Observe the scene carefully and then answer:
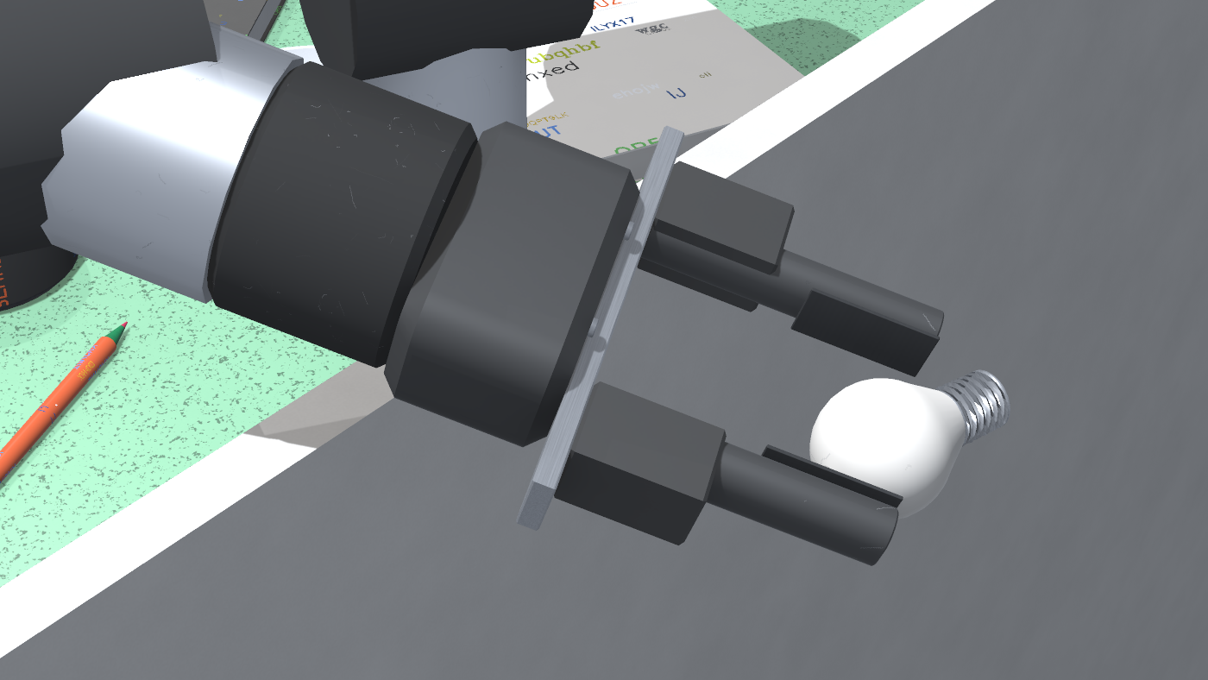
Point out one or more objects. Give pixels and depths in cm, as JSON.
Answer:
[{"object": "bulb", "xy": [907, 432], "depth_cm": 51.7}]

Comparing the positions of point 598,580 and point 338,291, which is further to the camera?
point 598,580

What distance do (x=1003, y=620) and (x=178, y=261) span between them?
657 mm

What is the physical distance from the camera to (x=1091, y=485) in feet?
3.597

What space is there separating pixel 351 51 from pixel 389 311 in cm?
28.8

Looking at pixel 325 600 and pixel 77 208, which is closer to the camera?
pixel 77 208

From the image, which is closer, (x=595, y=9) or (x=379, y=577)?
(x=379, y=577)

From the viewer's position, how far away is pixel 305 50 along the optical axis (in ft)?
3.351

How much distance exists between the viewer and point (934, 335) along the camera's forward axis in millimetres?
549

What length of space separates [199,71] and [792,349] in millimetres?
309

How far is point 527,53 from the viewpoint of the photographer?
1037 millimetres

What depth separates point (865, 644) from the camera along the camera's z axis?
36.57 inches

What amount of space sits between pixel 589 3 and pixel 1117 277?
0.342 m

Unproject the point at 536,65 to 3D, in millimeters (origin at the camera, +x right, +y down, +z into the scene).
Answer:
(-33, -135, 1027)

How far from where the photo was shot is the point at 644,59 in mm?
1033

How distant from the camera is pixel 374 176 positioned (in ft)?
1.653

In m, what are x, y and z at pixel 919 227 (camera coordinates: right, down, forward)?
(0.122, -0.043, 0.804)

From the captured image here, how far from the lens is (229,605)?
553 millimetres
